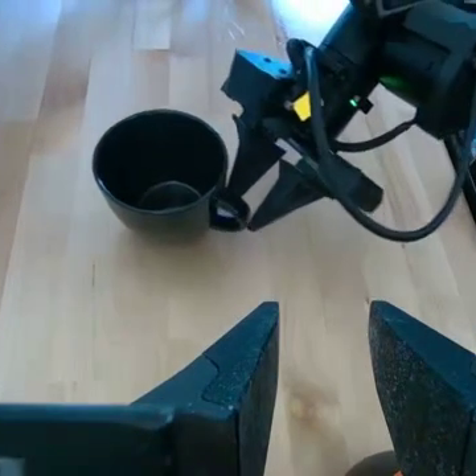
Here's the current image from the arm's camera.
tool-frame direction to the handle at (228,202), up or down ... down
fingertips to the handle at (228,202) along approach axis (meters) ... 0.275
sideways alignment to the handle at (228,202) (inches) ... left by 2.4
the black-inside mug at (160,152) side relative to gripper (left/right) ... left
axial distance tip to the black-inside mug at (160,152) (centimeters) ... 32.0
